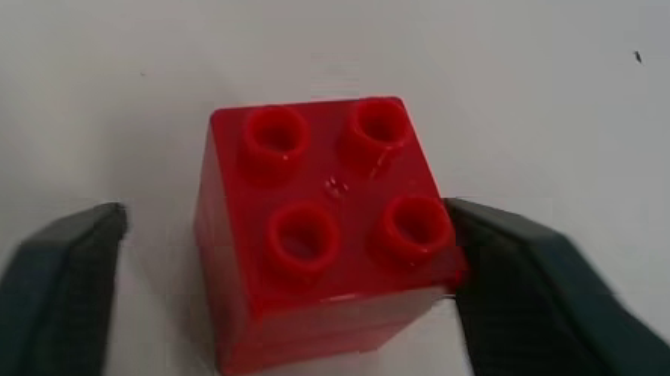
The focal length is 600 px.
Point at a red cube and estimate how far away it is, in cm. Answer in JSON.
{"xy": [325, 233], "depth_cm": 7.9}
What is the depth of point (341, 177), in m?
0.088
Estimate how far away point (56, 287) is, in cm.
7.0
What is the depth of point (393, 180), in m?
0.088
